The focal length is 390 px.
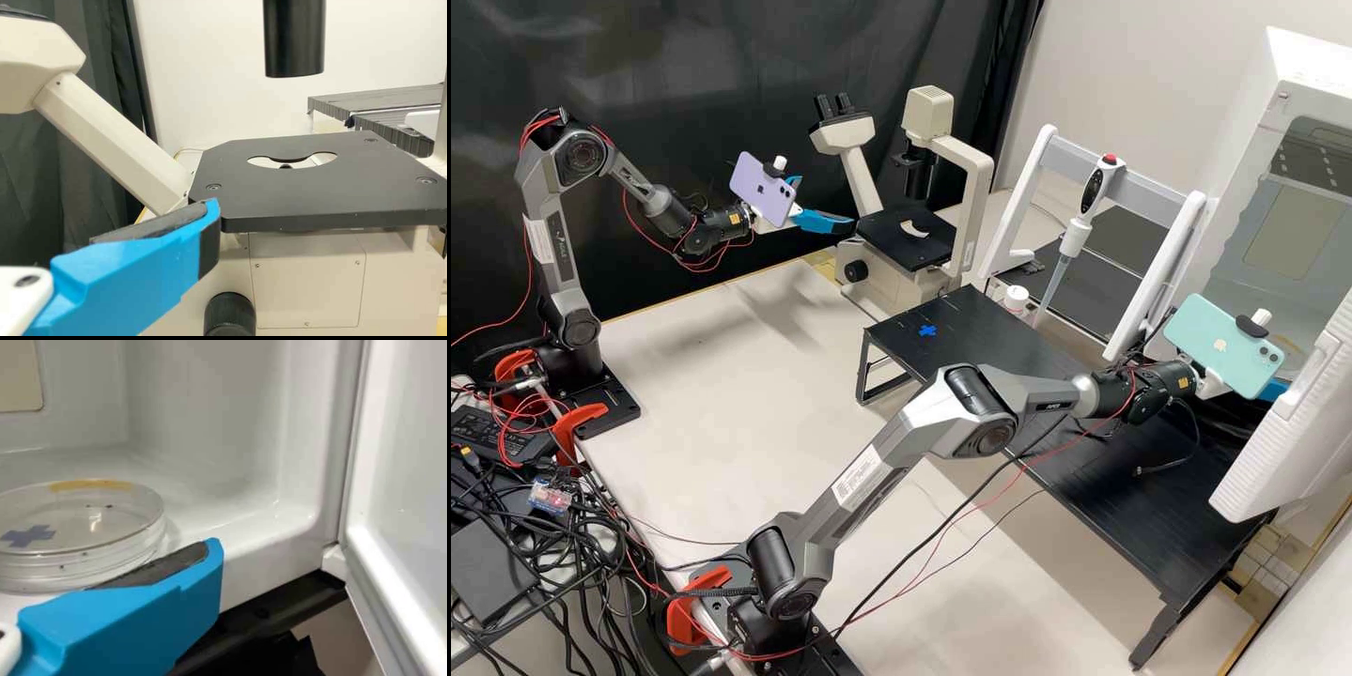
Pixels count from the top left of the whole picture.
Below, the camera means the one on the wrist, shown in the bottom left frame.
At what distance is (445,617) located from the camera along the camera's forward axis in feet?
0.45

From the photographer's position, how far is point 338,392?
196 mm

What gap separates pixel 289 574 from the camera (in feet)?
0.73

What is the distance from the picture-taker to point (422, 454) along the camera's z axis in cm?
15.5

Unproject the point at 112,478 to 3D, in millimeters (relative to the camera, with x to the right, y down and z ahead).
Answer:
(-87, -23, 309)

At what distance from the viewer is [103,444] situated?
390mm

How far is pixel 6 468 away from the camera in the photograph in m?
0.32

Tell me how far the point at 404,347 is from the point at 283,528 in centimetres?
10.4

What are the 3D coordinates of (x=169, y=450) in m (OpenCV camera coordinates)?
(-0.048, -0.050, 0.343)

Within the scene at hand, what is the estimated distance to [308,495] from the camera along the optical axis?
223 mm

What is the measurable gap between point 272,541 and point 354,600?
50 millimetres

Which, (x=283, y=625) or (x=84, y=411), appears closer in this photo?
(x=283, y=625)

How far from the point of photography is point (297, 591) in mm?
229

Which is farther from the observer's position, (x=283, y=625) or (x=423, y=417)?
(x=283, y=625)

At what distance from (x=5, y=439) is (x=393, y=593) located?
338 millimetres

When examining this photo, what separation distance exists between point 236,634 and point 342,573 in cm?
6.7

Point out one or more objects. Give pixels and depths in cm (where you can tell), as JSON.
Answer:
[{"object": "bluish cross", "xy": [26, 537]}, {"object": "clear dish", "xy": [79, 567]}, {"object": "white box", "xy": [207, 390], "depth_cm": 28.3}]

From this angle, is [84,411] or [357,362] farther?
[84,411]
